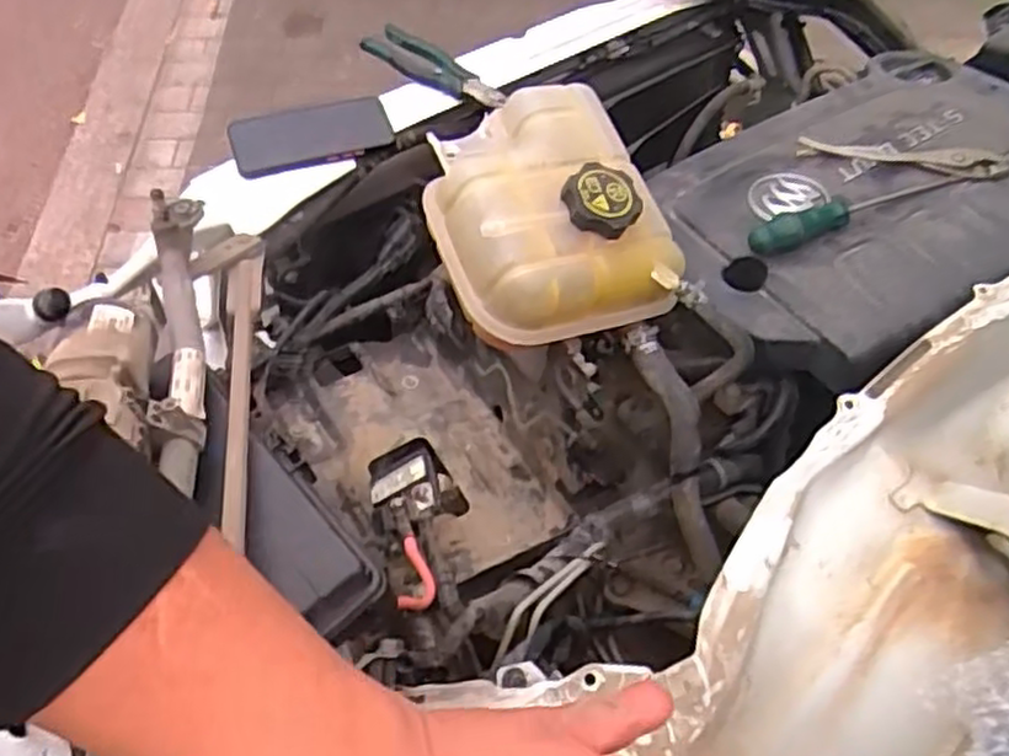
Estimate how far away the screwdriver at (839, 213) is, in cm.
76.7
